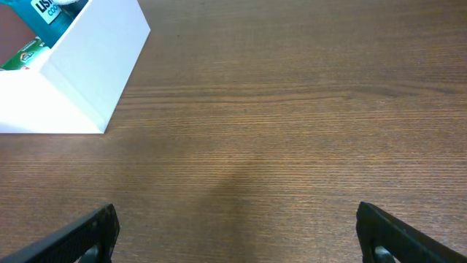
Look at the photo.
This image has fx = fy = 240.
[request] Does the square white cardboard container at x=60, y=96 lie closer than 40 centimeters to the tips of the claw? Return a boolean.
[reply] true
